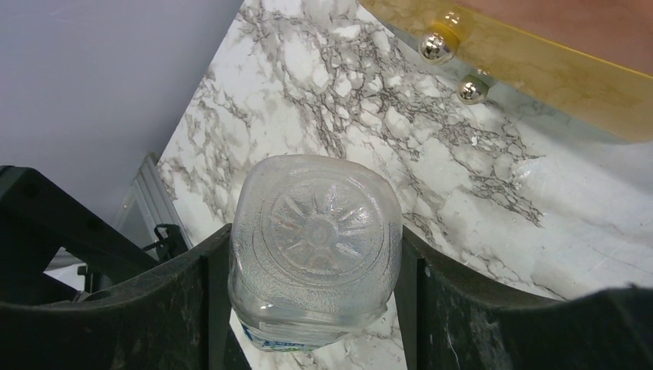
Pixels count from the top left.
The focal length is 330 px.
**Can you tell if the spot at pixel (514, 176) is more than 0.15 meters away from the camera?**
yes

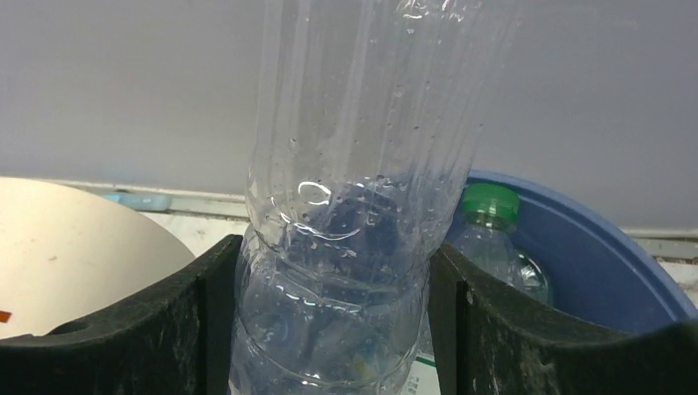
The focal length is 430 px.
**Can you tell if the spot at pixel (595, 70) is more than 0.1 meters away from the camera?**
yes

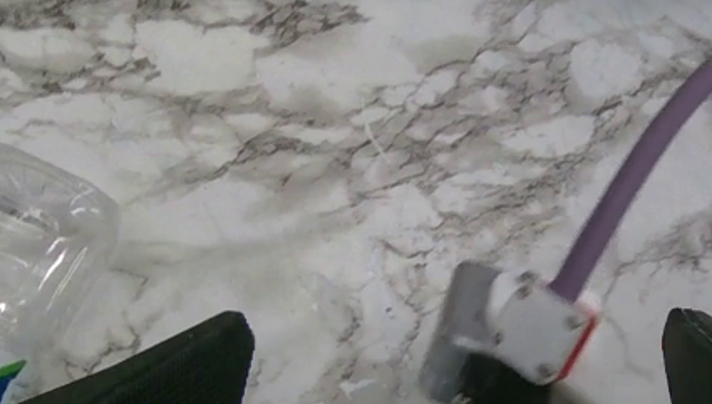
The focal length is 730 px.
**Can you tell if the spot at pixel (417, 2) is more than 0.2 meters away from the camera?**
yes

